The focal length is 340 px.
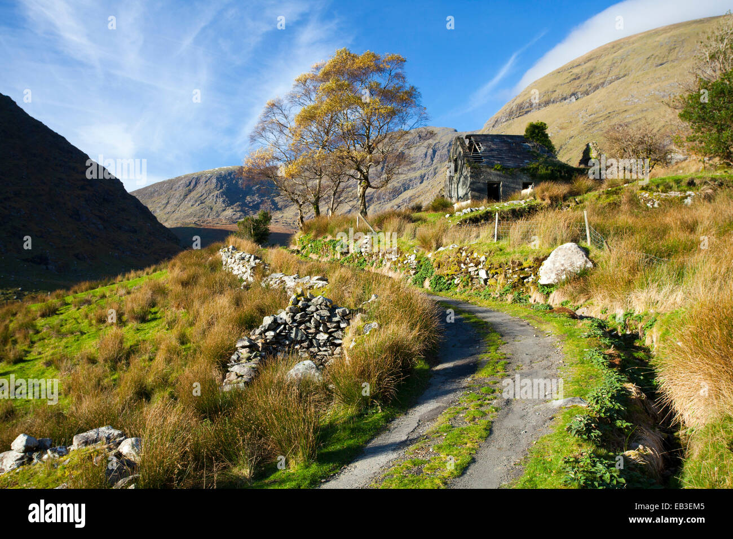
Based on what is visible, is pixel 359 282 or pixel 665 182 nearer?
pixel 359 282

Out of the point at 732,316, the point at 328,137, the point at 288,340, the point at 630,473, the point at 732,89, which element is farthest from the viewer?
the point at 328,137

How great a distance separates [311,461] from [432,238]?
45.0 feet

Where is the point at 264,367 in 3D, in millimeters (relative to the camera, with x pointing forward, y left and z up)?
(6859, 2073, -1993)

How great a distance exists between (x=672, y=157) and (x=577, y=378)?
116 ft

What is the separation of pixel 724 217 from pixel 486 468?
12.2m

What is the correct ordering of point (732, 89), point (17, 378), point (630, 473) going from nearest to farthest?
point (630, 473) → point (17, 378) → point (732, 89)

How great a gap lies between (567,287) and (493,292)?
2.75m

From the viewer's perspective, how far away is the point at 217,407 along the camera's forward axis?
237 inches

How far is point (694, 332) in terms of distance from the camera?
4746 mm

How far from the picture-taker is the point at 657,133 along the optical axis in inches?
1235

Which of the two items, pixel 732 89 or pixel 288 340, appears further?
pixel 732 89

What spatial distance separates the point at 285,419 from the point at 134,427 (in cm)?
240

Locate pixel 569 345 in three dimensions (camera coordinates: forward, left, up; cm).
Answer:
(705, -423, -158)

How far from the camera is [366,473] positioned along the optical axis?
3.92m

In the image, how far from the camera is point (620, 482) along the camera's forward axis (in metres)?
3.19

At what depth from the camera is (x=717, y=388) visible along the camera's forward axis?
13.5ft

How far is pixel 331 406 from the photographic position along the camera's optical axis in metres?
5.65

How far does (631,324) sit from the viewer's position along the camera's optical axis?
24.8ft

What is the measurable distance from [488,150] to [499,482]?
32.2 meters

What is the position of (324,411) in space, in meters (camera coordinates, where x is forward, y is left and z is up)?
(5.54, 0.69, -2.33)

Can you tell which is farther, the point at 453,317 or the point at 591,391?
the point at 453,317

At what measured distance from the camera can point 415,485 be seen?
3498mm
